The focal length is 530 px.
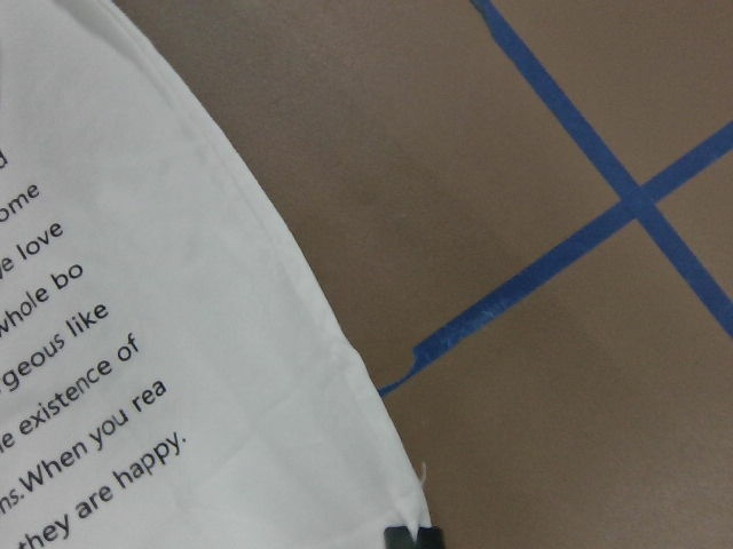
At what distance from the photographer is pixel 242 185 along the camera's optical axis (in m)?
0.218

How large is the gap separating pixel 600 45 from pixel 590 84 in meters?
0.020

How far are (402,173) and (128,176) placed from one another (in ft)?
0.386

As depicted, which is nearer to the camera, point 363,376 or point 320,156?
point 363,376

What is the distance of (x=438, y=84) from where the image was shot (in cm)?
24.6

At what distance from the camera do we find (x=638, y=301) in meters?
0.227

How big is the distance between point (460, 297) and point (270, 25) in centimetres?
15.9

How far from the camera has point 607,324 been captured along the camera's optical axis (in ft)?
0.743

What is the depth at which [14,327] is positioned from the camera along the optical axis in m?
0.224

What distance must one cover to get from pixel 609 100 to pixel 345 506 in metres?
0.206

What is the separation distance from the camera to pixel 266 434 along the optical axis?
0.209m

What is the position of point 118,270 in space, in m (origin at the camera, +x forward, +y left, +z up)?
(0.221, 0.104, 0.001)

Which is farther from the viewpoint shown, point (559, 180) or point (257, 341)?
point (559, 180)

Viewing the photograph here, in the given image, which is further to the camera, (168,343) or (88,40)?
(88,40)

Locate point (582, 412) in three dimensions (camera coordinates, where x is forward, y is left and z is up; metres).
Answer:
(0.223, -0.090, -0.059)

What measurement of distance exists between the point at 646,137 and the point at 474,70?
82 millimetres

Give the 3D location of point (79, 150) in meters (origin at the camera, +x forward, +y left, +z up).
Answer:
(0.225, 0.123, 0.052)

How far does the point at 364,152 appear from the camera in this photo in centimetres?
24.4

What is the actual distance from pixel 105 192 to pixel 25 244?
1.67 inches

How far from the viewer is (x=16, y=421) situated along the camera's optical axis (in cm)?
22.0

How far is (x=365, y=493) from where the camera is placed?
0.186 metres
